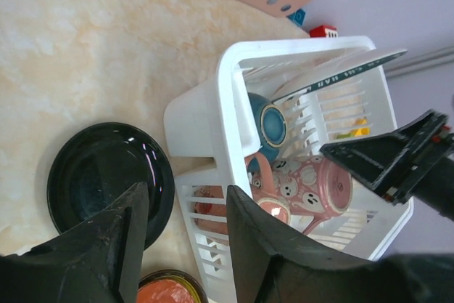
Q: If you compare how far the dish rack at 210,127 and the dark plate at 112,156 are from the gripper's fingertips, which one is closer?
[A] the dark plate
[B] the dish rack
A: [B] the dish rack
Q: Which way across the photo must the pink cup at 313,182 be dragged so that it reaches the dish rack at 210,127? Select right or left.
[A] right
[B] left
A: [B] left
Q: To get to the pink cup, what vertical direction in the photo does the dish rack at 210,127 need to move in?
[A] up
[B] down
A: [B] down
